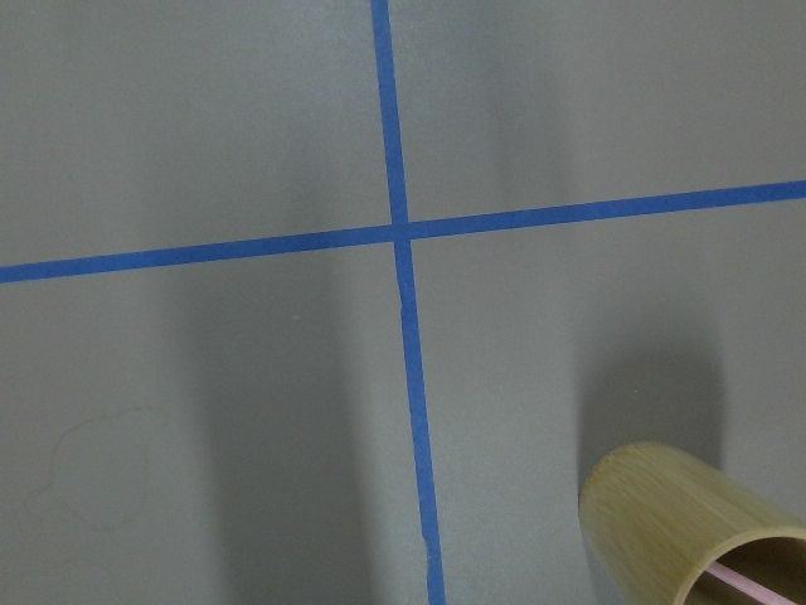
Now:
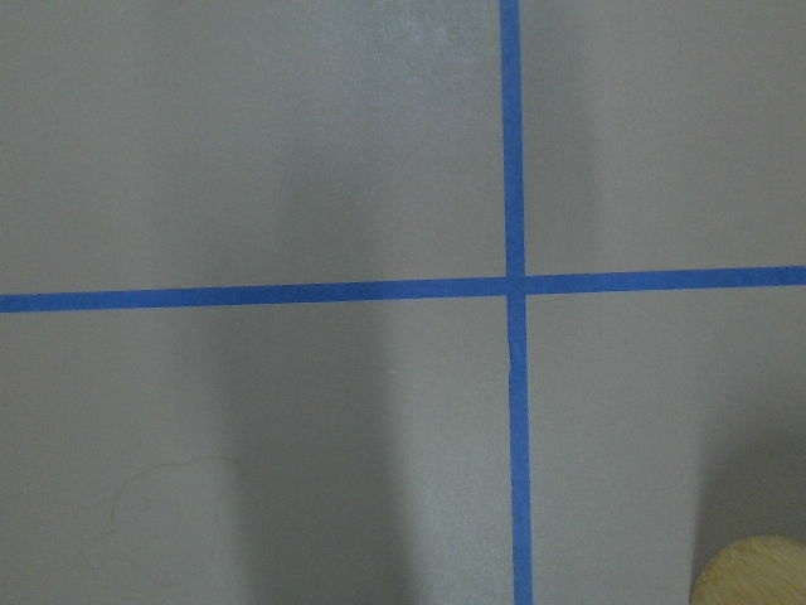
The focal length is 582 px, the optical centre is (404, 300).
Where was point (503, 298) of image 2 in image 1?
[390, 244]
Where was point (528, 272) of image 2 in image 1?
[410, 219]
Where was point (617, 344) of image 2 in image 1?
[494, 278]
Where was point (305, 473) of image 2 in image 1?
[224, 415]
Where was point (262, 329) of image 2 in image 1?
[177, 287]
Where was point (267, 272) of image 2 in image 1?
[178, 235]
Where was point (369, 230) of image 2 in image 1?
[267, 190]
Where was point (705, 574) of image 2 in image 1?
[587, 479]
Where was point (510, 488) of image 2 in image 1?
[409, 415]
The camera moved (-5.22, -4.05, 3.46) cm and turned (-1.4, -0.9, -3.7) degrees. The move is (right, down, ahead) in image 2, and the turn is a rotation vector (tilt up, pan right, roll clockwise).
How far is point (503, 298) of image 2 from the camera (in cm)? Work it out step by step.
Match in image 1: (390, 244)
Lens distortion: small
With the camera's turn undone = (390, 244) rotated by (1.4, 0.9, 3.7) degrees = (403, 229)
Disparity in x = 403 − 503 = -100 px
Pixels from centre = 403 − 404 = -1 px
Depth = (focal length × move right − pixels from centre × move ahead) / disparity = (582 × (-5.22) − (-1) × 3.46) / (-100) = (-3038.04 − (-3.46)) / (-100) = -3034.58 / (-100) = 30.3 cm
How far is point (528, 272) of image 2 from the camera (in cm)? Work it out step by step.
Match in image 1: (410, 219)
Lens distortion: small
With the camera's turn undone = (410, 219) rotated by (1.4, 0.9, 3.7) degrees = (425, 205)
Disparity in x = 425 − 528 = -103 px
Pixels from centre = 425 − 404 = 21 px
Depth = (focal length × move right − pixels from centre × move ahead) / disparity = (582 × (-5.22) − 21 × 3.46) / (-103) = (-3038.04 − 72.66) / (-103) = -3110.7 / (-103) = 30.2 cm
